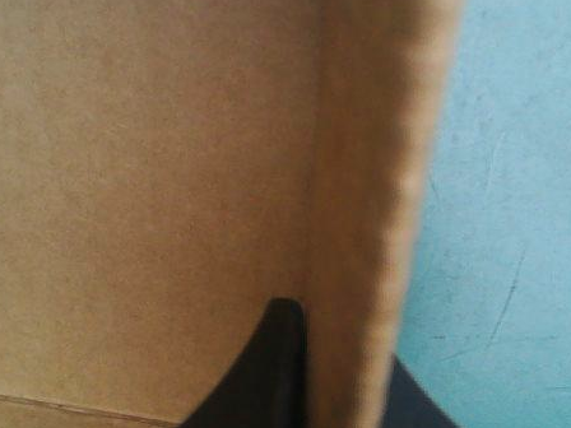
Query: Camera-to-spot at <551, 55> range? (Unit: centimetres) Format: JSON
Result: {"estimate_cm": 26.7}
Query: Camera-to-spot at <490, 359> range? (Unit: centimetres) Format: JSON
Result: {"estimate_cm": 27.1}
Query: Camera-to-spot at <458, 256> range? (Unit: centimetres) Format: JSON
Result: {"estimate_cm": 27.2}
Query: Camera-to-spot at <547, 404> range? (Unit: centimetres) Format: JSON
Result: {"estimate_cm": 27.0}
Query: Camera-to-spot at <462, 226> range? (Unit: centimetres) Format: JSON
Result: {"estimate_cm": 27.1}
